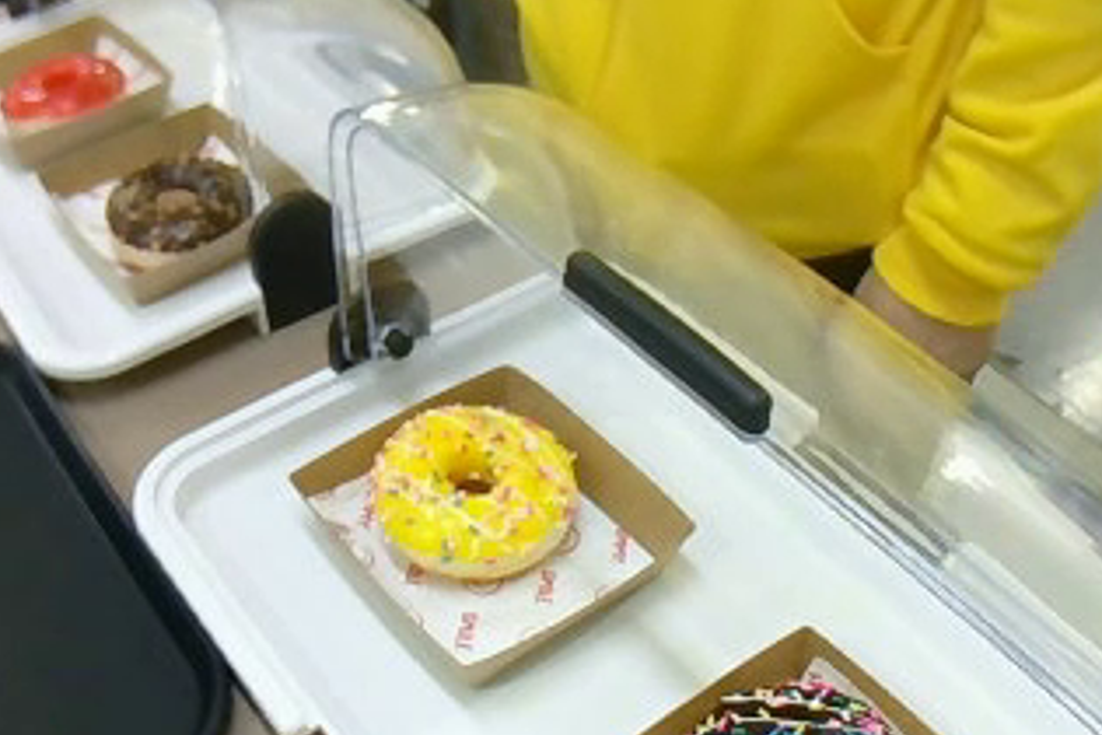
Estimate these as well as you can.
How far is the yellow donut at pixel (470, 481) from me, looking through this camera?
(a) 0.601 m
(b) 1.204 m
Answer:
(a)
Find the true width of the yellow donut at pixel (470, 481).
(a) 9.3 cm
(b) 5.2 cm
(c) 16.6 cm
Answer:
(a)
